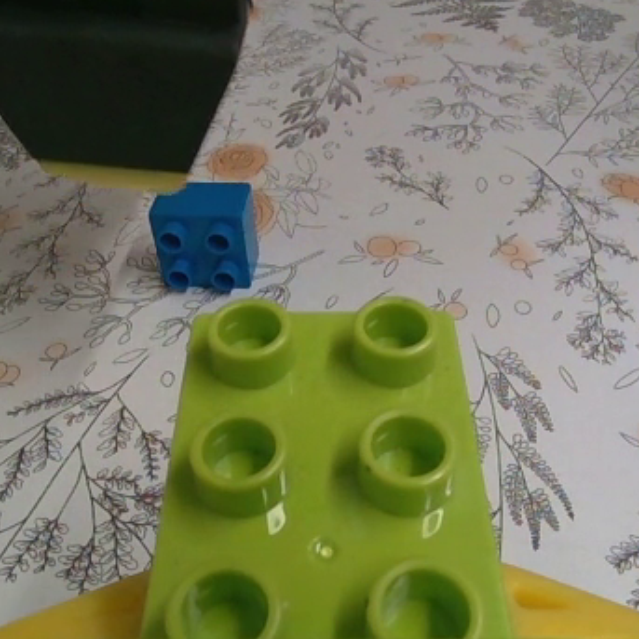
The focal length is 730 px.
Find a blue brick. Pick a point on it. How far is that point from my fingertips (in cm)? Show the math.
Where the fingertips would meet: pixel (325, 604), depth ≈ 9.4 cm
Blue brick: pixel (203, 237), depth ≈ 23.9 cm
Ahead = object depth − fingertip depth = 23.9 − 9.4 = 14.5 cm
Right of the fingertips ≈ -3.7 cm
Down from the fingertips ≈ -6.7 cm
Straight-line distance = √(ahead² + right² + down²) = √(14.5² + (-3.7)² + (-6.7)²) = 16.4 cm
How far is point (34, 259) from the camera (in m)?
0.275
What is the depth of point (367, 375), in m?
0.080
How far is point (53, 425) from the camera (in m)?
0.215
